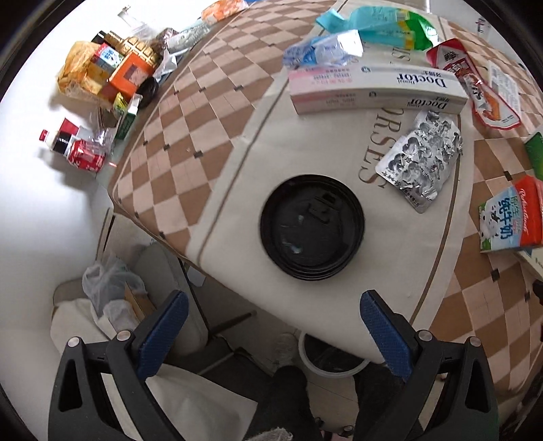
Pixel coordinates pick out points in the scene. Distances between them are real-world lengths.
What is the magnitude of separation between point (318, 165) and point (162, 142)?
0.838 feet

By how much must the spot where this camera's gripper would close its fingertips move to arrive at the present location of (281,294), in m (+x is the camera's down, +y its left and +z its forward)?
(0.023, -0.007, 0.052)

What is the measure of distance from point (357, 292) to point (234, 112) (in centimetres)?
25.1

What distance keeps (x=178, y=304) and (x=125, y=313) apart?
57.0 centimetres

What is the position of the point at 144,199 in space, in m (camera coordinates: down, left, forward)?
(-0.048, 0.197, 0.273)

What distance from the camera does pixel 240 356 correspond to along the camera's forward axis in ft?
2.711

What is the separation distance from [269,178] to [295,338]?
2.664 ft

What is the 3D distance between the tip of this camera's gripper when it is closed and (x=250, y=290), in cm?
7.1

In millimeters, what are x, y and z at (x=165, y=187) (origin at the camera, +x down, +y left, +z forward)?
(-60, 151, 258)

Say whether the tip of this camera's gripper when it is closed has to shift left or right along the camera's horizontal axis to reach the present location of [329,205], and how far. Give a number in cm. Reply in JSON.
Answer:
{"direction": "right", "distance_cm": 4.8}

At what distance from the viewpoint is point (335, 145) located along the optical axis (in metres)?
0.186

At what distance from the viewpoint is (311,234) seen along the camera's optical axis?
0.593 feet

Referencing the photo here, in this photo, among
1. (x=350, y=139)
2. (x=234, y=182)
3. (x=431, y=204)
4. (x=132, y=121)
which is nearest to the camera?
(x=431, y=204)

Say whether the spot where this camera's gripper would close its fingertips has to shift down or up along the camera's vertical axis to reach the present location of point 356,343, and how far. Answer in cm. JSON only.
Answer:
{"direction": "down", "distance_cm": 6.2}

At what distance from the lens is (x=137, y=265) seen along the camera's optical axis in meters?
0.673

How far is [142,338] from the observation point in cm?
6.0

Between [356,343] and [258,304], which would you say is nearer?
[356,343]

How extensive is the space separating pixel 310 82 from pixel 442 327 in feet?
0.865

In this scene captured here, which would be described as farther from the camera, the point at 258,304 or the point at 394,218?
the point at 258,304

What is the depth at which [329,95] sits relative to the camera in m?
0.170

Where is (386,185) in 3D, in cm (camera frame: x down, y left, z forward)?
(-4.0, -9.9, 16.4)

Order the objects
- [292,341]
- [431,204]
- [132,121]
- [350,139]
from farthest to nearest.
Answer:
[292,341]
[132,121]
[350,139]
[431,204]

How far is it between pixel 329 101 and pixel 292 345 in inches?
35.15

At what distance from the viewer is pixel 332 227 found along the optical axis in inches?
6.87

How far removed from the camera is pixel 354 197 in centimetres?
16.1

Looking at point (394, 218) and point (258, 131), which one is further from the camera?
point (258, 131)

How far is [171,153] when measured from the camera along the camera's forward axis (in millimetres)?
267
